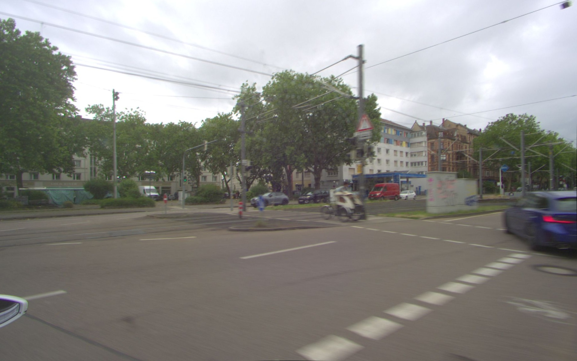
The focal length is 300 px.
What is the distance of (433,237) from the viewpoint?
30.0ft

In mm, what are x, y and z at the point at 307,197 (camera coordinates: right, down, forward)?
(2112, 1279, 33415)

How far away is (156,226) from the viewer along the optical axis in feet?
39.1

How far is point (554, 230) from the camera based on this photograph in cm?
636

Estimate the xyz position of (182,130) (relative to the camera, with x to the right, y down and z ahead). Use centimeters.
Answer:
(-2275, -1142, 6292)

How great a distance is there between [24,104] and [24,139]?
5.88m

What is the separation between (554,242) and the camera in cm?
627

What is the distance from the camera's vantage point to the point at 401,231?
10.1 metres

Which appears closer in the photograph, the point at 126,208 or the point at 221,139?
the point at 126,208

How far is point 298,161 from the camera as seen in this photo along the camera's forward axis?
42107 mm

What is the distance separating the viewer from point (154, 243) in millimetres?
8038

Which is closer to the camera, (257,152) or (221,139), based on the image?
(257,152)

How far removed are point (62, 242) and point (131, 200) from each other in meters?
24.2

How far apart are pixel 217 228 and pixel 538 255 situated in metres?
9.34

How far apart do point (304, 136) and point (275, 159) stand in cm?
577

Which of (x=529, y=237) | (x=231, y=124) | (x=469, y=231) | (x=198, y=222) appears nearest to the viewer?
(x=529, y=237)

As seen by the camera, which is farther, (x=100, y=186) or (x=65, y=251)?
(x=100, y=186)

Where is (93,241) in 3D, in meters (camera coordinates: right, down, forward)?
(-5.50, 1.50, 8.28)

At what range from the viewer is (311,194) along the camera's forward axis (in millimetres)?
33861

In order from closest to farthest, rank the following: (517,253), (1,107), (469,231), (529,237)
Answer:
(517,253)
(529,237)
(469,231)
(1,107)

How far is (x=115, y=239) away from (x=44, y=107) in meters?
24.4

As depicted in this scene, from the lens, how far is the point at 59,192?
140ft

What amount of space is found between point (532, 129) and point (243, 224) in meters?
93.7
